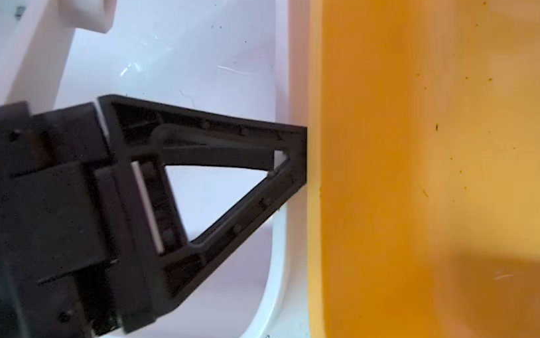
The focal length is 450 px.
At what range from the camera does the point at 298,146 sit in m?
0.191

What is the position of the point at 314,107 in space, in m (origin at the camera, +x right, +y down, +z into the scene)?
(0.019, -0.023, 0.179)

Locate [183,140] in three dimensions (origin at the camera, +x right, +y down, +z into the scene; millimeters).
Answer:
(-31, -11, 182)

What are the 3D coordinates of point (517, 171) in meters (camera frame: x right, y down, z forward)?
(0.106, 0.001, 0.176)

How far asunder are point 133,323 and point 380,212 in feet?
0.330

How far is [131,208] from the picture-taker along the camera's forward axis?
0.160 metres

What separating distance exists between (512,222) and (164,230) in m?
0.139

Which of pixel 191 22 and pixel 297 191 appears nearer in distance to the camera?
pixel 297 191

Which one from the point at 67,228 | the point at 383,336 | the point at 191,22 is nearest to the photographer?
the point at 67,228

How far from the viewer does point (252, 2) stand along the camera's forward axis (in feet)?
1.121

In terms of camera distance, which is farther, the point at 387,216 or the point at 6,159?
the point at 387,216

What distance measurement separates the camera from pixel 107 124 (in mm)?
164

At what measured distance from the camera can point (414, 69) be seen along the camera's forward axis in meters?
0.216

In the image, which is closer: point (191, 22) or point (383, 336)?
point (383, 336)

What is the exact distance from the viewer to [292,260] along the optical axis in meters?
0.211

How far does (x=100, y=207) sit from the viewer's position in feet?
0.519

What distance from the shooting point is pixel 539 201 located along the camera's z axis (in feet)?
0.549

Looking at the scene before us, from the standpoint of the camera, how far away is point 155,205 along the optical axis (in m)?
0.170

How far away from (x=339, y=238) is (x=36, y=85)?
129 millimetres

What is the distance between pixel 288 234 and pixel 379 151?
0.055 metres

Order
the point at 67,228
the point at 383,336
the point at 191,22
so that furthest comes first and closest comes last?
1. the point at 191,22
2. the point at 383,336
3. the point at 67,228

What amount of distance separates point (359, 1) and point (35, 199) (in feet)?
0.466

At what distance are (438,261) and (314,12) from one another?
119 millimetres
